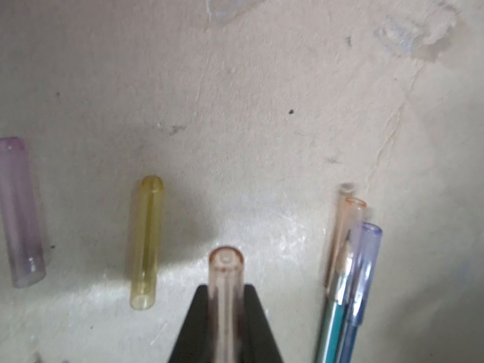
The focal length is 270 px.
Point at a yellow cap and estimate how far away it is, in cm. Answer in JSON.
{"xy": [146, 242], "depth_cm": 10.9}
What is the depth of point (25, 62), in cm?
9.2
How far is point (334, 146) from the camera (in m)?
0.125
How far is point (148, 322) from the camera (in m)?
0.114
